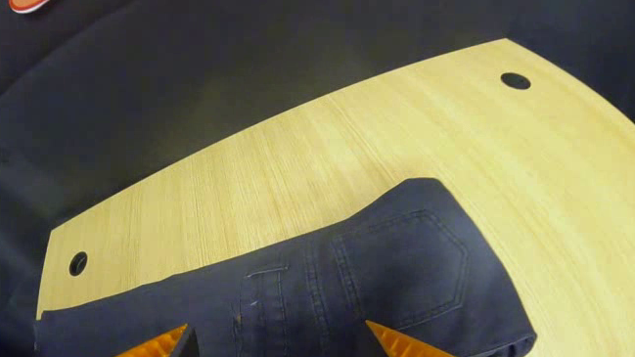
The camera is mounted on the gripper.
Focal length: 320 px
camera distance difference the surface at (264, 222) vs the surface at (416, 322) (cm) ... 15.2
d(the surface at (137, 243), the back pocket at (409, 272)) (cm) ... 38.1
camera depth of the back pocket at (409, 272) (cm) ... 25.5
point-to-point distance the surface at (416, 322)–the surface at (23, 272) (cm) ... 80.2
